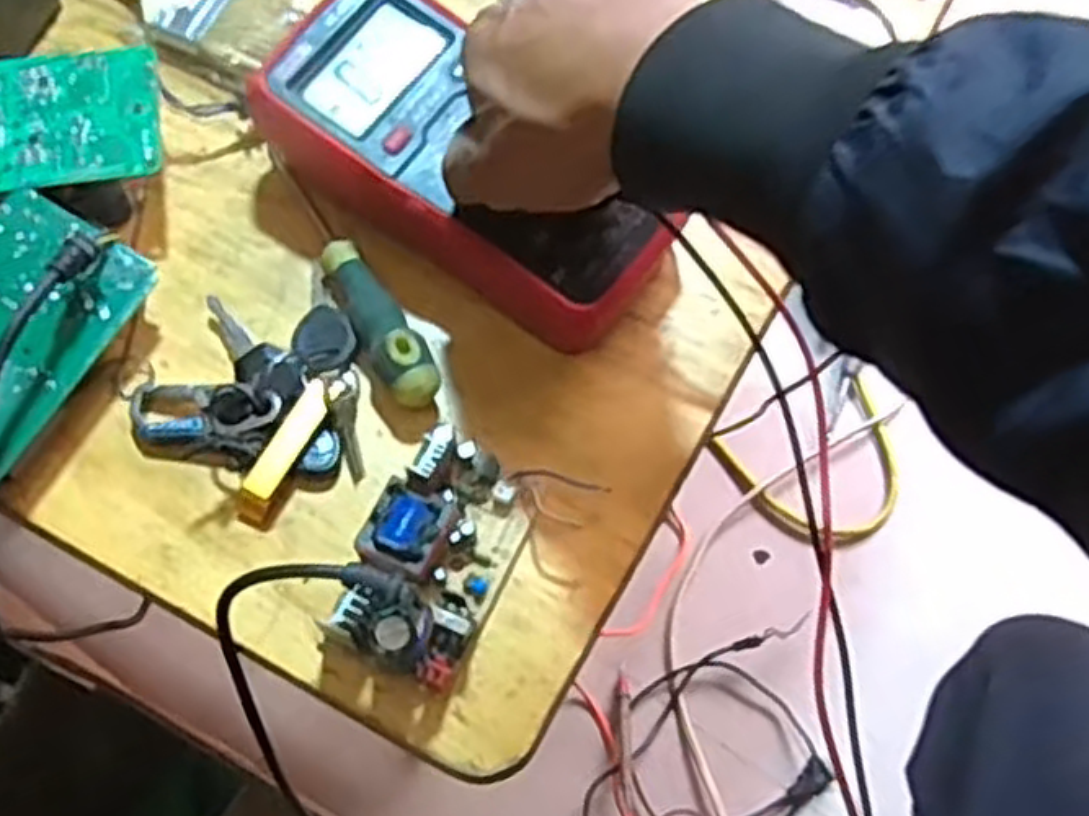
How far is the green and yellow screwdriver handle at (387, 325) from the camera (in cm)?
45.0
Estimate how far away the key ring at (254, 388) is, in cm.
43.9
